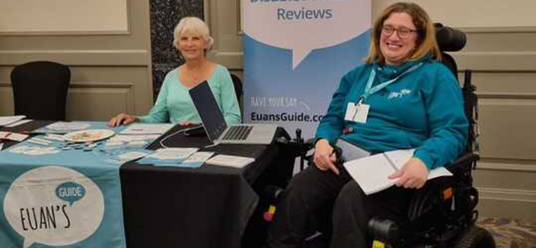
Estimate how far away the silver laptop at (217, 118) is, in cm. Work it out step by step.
Opposite edges: (188, 90), (271, 142)
True size ≈ 39.1 cm
Size in the image = sqrt((271 - 188)^2 + (142 - 90)^2) = 98 px
Focal length ≈ 510 px
Distance from the camera = focal length * true size / size in the image = 510 * 39.1 / 98 = 203.5 cm
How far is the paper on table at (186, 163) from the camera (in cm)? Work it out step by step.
Opposite edges: (158, 166), (212, 151)
True size ≈ 19.3 cm
Size in the image = sqrt((212 - 158)^2 + (166 - 151)^2) = 56 px
Distance from the camera = focal length * true size / size in the image = 510 * 19.3 / 56 = 175.8 cm
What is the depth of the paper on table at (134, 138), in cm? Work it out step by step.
Opposite edges: (110, 138), (157, 138)
True size ≈ 19.7 cm
Size in the image = 157 - 110 = 47 px
Distance from the camera = focal length * true size / size in the image = 510 * 19.7 / 47 = 213.8 cm
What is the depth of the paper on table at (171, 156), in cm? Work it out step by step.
Opposite edges: (137, 162), (198, 149)
True size ≈ 22.1 cm
Size in the image = sqrt((198 - 137)^2 + (162 - 149)^2) = 62 px
Distance from the camera = focal length * true size / size in the image = 510 * 22.1 / 62 = 181.8 cm
